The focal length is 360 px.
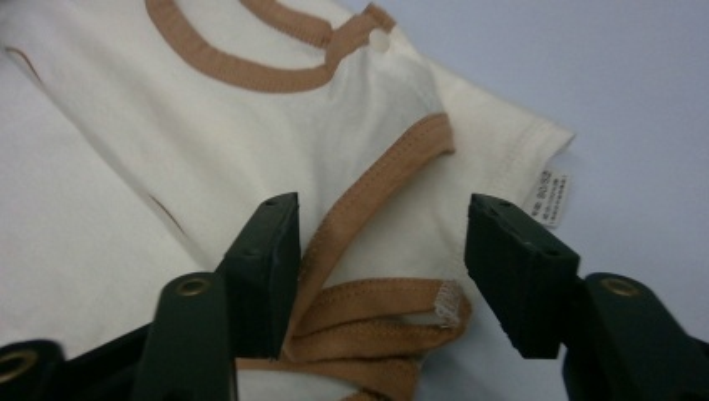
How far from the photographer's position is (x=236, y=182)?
13.5 cm

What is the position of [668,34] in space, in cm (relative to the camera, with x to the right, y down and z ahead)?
(13.2, -7.0, 15.2)

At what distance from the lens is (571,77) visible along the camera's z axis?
0.14 m

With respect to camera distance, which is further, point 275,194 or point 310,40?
point 310,40

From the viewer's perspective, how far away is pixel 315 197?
0.375ft

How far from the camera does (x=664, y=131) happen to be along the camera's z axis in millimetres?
135

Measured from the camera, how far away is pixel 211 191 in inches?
5.29

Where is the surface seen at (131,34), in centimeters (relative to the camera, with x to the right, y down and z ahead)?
(-10.3, -7.6, 16.6)

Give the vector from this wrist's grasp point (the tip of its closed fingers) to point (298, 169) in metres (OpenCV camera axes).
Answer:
(-0.029, -0.018, 0.021)

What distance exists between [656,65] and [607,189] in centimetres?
6.3

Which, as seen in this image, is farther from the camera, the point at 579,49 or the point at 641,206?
the point at 579,49

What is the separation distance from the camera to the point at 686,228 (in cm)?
12.1

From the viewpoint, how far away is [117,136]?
0.478 feet

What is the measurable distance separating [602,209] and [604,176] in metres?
0.01

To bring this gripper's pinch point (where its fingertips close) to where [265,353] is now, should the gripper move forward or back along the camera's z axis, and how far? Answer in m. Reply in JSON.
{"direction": "back", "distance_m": 0.046}

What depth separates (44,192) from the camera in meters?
0.14

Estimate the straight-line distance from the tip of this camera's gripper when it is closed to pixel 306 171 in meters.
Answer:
0.04

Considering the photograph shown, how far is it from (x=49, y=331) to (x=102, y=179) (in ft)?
0.18

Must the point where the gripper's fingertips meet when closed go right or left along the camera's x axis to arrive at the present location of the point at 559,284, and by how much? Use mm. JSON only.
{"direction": "right", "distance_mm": 29}

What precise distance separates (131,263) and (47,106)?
86 mm

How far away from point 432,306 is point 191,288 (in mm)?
66

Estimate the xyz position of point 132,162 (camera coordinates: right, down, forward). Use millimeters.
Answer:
(-86, -14, 141)

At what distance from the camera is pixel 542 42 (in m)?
0.15
